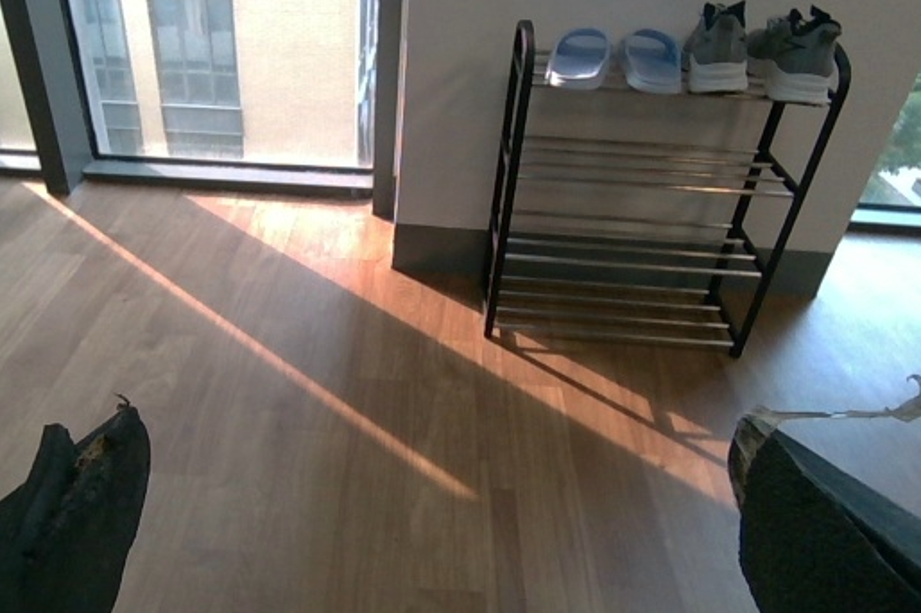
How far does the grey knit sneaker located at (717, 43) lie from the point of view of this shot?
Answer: 1003 mm.
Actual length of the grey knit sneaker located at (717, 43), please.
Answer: 132 mm.
